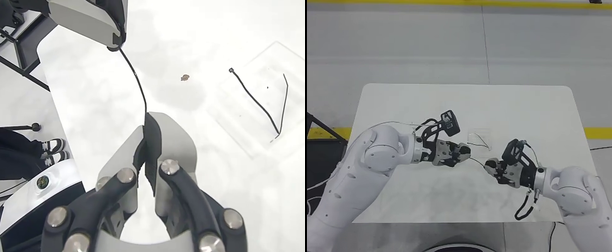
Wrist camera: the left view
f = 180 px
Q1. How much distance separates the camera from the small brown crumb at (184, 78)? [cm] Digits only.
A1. 30.1

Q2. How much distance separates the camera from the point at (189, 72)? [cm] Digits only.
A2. 30.1

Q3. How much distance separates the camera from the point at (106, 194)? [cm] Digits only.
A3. 7.5

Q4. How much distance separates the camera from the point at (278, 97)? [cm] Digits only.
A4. 24.1

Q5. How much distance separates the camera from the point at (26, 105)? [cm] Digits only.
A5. 145.0

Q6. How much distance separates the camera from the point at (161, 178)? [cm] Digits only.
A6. 8.0

